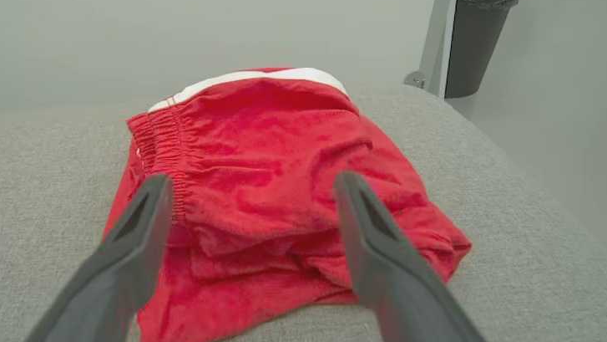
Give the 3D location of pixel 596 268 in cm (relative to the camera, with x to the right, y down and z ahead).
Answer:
(17.9, 6.0, 28.2)

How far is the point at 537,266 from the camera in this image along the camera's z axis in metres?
0.275

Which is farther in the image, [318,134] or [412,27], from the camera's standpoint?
[412,27]

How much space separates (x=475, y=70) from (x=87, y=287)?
117.7 cm

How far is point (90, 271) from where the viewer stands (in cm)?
7.4

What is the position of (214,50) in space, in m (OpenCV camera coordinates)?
(-0.144, -0.197, 0.655)

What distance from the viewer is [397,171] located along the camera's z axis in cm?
28.2

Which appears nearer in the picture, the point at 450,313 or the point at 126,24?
the point at 450,313

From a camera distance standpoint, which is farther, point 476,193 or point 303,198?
point 476,193

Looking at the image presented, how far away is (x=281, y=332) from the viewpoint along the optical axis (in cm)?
21.4

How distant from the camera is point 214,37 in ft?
2.102

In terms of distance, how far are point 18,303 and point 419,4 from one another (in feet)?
2.218

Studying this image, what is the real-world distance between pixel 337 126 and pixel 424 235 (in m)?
0.074

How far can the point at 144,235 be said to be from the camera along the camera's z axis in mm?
85

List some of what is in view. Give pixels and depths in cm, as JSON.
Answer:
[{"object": "gathered waistband", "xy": [159, 141], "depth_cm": 21.1}, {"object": "bin", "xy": [480, 33], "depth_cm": 103.2}]

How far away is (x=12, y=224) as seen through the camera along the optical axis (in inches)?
9.65

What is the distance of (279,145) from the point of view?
225 mm

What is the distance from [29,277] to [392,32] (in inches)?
25.22
